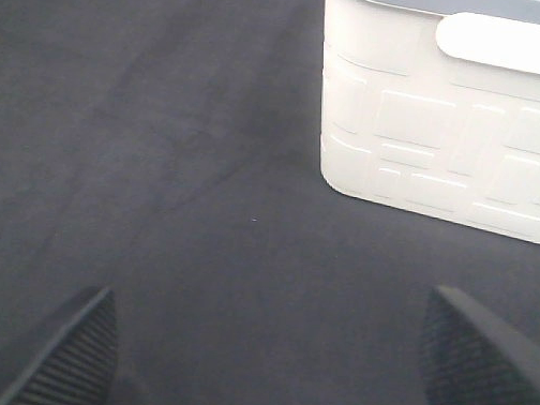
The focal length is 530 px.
(1) Compute the depth difference, the surface at (229, 40) minus the surface at (331, 204).
(A) 0.272m
(B) 0.135m
Solution: (B)
(2) please estimate depth for the surface at (73, 49)
(A) 0.569m
(B) 0.332m
Solution: (A)
(3) Give me the range from the camera to the surface at (86, 230).
(A) 0.645m
(B) 0.430m
(C) 0.191m
(D) 0.286m
Solution: (B)
(4) How long would a straight line from the surface at (331, 204) to the surface at (229, 40) be?
(A) 0.246m
(B) 0.137m
(C) 0.442m
(D) 0.076m
Solution: (A)
(5) How far into the scene is the surface at (460, 165), counting from the camera?
(A) 0.371m
(B) 0.758m
Solution: (A)
(6) What's the spatial distance between the surface at (460, 165) and the surface at (251, 275)?
(A) 0.119m
(B) 0.171m
Solution: (B)
